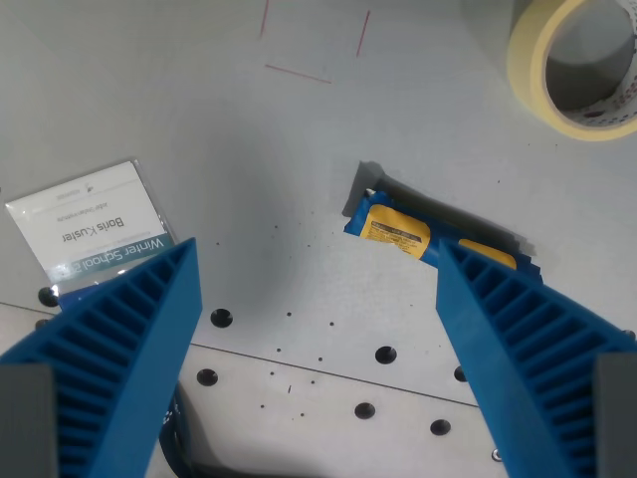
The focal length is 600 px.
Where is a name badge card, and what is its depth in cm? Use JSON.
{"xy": [89, 216], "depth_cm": 45.3}
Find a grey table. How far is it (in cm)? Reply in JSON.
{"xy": [300, 149], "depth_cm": 43.2}
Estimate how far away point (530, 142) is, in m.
0.43
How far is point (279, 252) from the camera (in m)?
0.47
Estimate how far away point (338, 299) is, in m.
0.48
